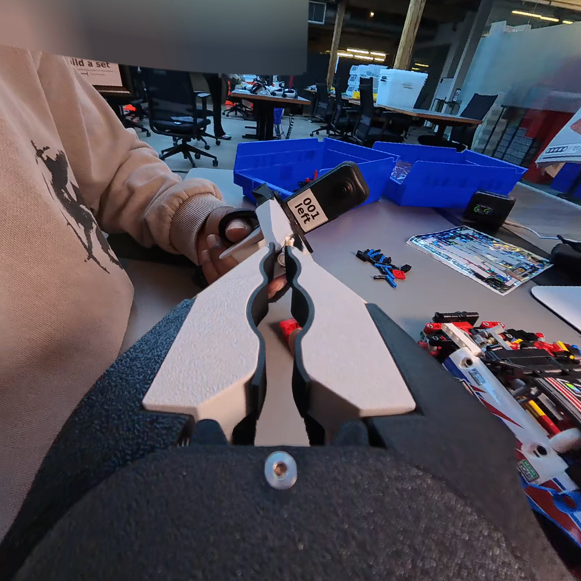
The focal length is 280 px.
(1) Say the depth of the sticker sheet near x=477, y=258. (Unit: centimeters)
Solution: 46.7 cm
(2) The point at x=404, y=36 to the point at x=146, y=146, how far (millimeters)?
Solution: 5878 mm
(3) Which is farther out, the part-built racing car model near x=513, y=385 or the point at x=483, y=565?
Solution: the part-built racing car model near x=513, y=385
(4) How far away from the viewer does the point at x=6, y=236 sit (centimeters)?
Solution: 15.9 cm
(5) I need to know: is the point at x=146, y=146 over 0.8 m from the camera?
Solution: no
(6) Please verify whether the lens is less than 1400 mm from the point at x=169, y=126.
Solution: no
